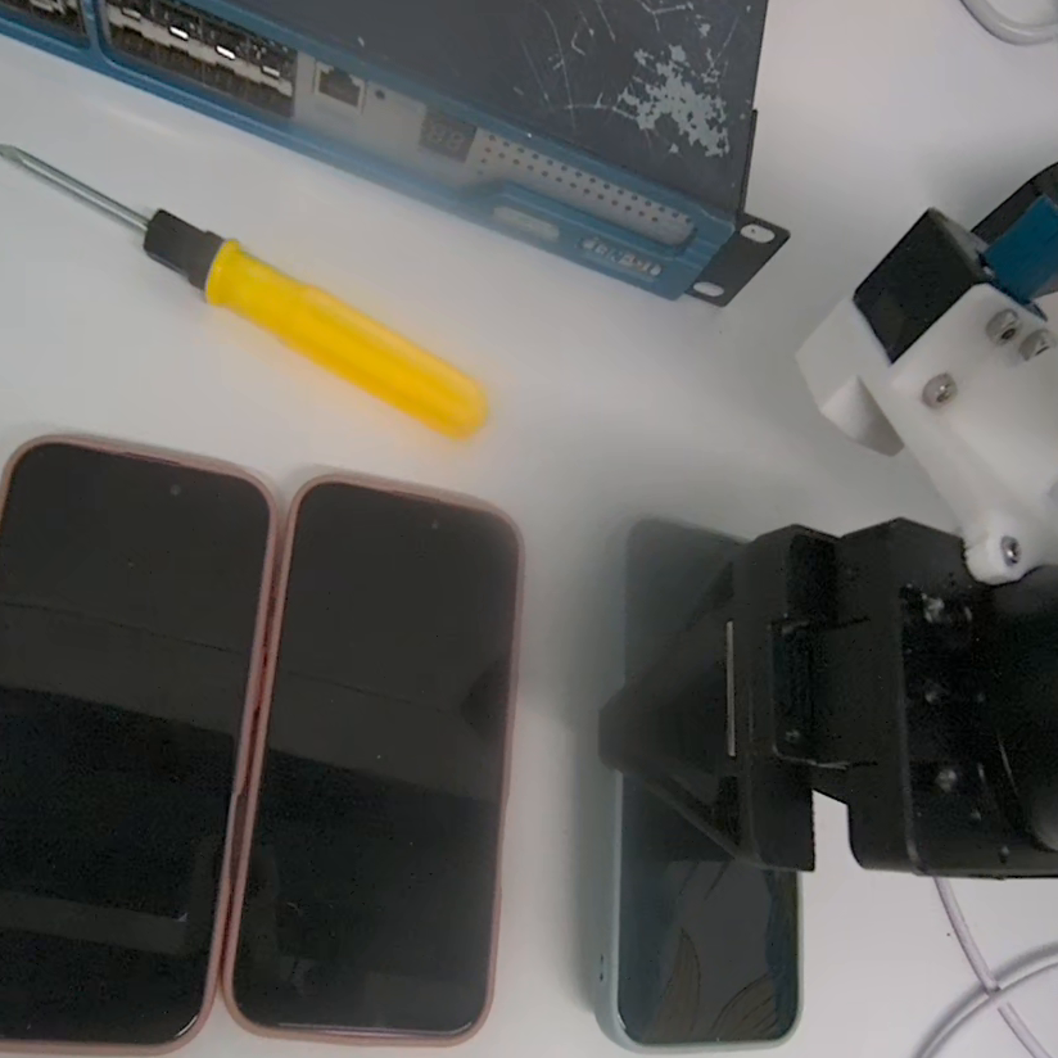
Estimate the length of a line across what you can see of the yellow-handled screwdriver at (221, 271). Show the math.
True size ~ 16.8 cm
Edges: (0, 145), (484, 421)
Size in the image = sqrt((484 - 0)**2 + (421 - 145)**2) = 557 px
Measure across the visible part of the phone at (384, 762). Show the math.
True size ~ 7.1 cm
Edges: (259, 752), (505, 772)
Size in the image = sqrt((505 - 259)**2 + (772 - 752)**2) = 247 px
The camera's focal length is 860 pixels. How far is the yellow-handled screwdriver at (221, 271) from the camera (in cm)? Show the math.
Depth = focal length * true size / size in the image = 860 * 16.8 / 557 = 25.9 cm
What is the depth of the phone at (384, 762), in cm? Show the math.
Depth = focal length * true size / size in the image = 860 * 7.1 / 247 = 24.7 cm
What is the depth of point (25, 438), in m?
0.249
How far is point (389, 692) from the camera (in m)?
0.253
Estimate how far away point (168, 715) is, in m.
0.234
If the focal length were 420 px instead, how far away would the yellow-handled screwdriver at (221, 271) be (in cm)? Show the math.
Depth = focal length * true size / size in the image = 420 * 16.8 / 557 = 12.7 cm
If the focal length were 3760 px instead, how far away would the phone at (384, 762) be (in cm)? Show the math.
Depth = focal length * true size / size in the image = 3760 * 7.1 / 247 = 108.1 cm
